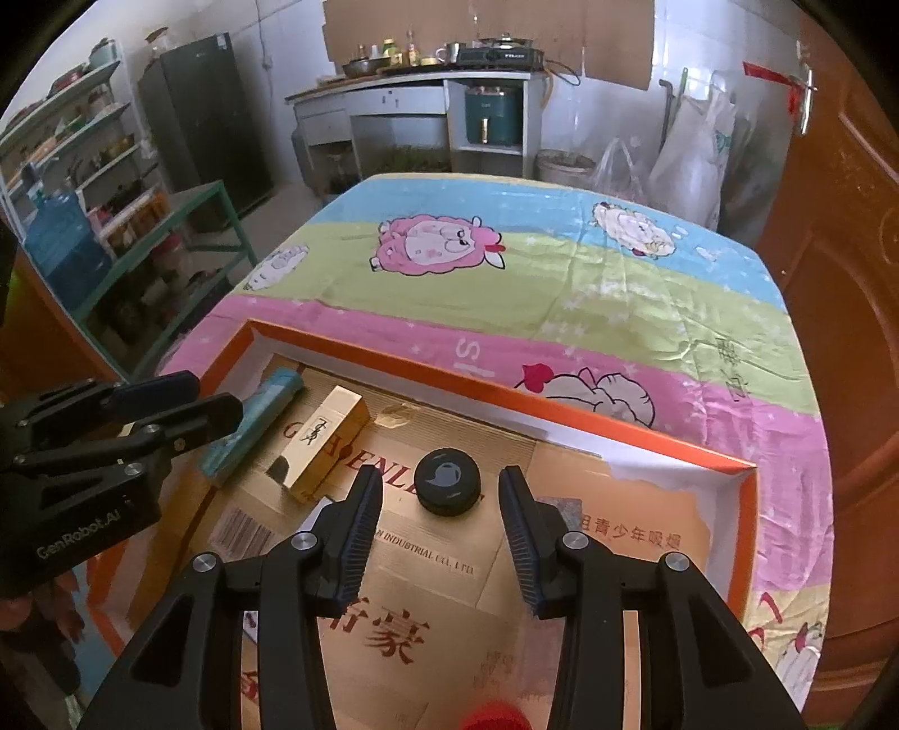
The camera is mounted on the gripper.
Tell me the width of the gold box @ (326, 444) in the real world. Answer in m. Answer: 0.023 m
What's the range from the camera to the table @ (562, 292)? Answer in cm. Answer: 23.1 cm
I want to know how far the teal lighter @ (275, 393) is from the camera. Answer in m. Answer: 0.183 m
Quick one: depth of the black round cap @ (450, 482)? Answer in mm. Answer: 146 mm
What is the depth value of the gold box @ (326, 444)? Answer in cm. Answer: 15.7 cm
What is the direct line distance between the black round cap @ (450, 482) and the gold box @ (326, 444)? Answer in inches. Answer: 2.4 in
